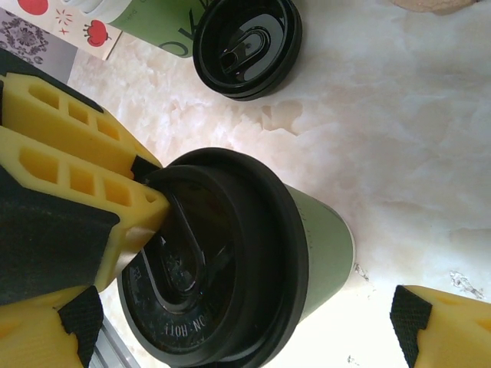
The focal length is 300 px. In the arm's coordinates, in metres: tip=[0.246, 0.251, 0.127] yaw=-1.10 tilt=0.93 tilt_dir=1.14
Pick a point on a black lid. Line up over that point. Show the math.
Black lid: pixel (248, 40)
Where the gripper would land: (247, 301)
Gap right in the image: about -0.071 m
Gap up in the image: about 0.189 m
Image right, in the arm's axes = (cos(yaw), sin(yaw)) = (cos(-1.10), sin(-1.10)) = (0.454, -0.891)
Image up, in the arm's axes = (-sin(yaw), cos(yaw)) = (0.891, 0.454)
Move = gap right * image right + gap up * image up = -0.071 * (0.454, -0.891) + 0.189 * (0.891, 0.454) = (0.136, 0.149) m
Goal = tip + move = (0.246, 0.251) + (0.136, 0.149) = (0.382, 0.400) m
Distance to move = sqrt(0.136^2 + 0.149^2) = 0.202 m
Lined up to begin with (within 0.02 m)? 0.202 >= 0.02, so no
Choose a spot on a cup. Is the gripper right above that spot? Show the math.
Cup: pixel (249, 253)
Where the gripper would land: (247, 301)
Gap right in the image: about 0.004 m
Gap up in the image: about 0.015 m
Image right, in the arm's axes = (cos(yaw), sin(yaw)) = (cos(-1.10), sin(-1.10)) = (0.454, -0.891)
Image up, in the arm's axes = (-sin(yaw), cos(yaw)) = (0.891, 0.454)
Move = gap right * image right + gap up * image up = 0.004 * (0.454, -0.891) + 0.015 * (0.891, 0.454) = (0.015, 0.003) m
Goal = tip + move = (0.246, 0.251) + (0.015, 0.003) = (0.261, 0.254) m
Distance to move = sqrt(0.015^2 + 0.003^2) = 0.015 m
Lined up (within 0.02 m)? 0.015 < 0.02, so yes
